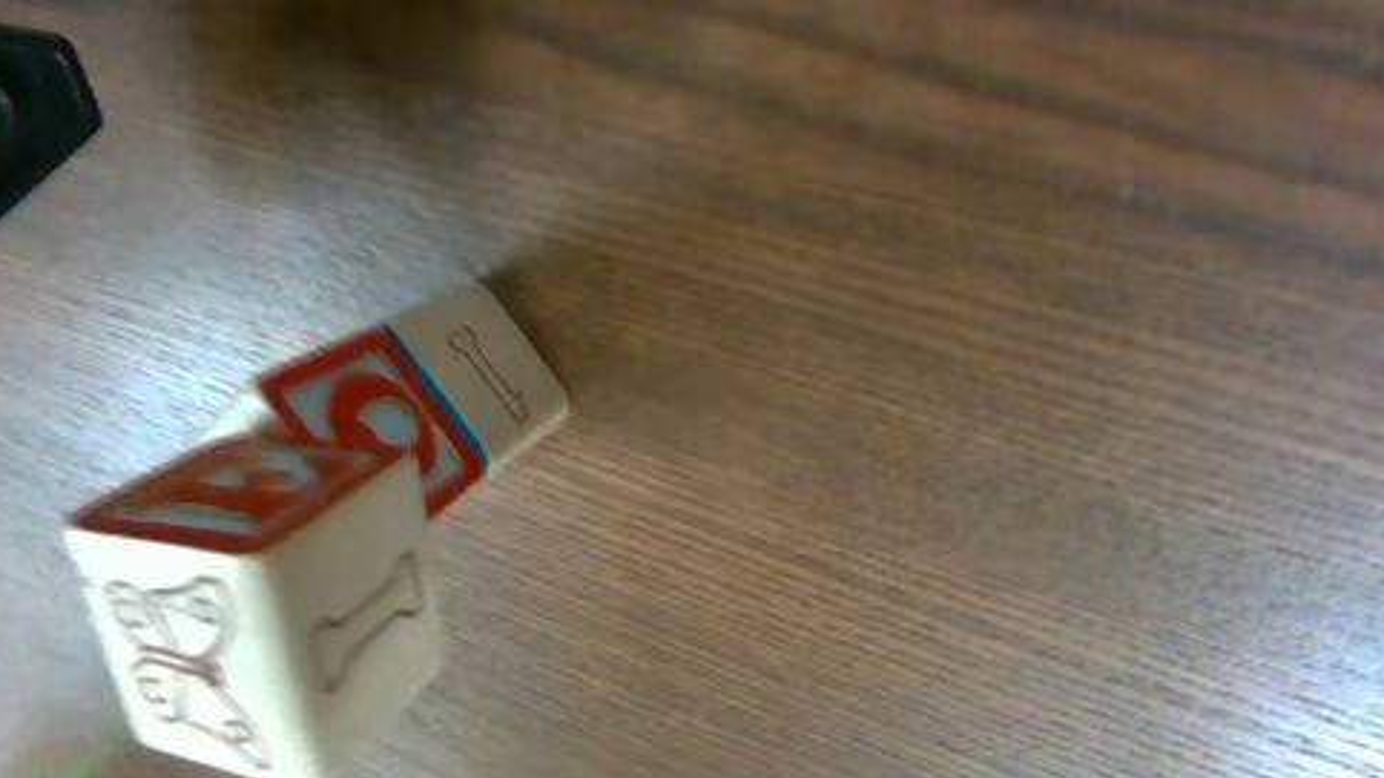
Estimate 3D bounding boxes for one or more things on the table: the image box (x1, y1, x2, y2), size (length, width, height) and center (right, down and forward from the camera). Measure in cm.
white and red box: [207, 284, 569, 517]; [3.0, 1.1, 5.6]; [-4.0, 0.1, 14.9] cm

